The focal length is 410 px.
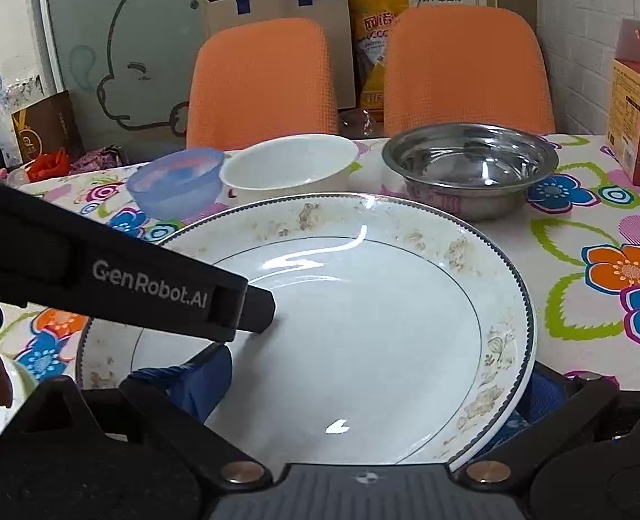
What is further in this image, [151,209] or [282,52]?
[282,52]

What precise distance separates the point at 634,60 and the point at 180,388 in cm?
51.4

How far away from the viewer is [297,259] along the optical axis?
0.203m

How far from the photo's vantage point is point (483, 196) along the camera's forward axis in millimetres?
279

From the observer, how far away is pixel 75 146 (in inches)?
60.74

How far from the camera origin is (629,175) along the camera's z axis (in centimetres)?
33.3

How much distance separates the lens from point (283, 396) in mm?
150

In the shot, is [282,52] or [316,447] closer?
[316,447]

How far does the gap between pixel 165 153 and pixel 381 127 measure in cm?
94.2

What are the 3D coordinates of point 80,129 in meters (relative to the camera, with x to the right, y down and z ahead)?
(-1.084, -0.559, 1.592)

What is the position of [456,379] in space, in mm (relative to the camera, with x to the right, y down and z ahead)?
(45, 41, 133)

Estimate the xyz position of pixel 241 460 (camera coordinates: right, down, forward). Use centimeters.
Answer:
(-1.3, 3.2, 6.1)

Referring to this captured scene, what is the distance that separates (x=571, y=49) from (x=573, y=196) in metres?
0.839

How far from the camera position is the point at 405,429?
12.7cm

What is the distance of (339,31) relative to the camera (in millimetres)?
1053

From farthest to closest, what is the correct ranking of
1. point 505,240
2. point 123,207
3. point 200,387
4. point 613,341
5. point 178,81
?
point 178,81
point 123,207
point 505,240
point 613,341
point 200,387

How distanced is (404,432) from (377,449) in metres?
0.011

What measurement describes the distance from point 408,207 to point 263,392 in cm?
10.3

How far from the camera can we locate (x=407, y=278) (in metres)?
0.177

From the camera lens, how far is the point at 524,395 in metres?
0.105

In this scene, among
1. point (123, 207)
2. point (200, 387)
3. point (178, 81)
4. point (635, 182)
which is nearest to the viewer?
point (200, 387)

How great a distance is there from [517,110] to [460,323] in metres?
0.823

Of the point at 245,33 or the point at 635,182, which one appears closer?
the point at 635,182
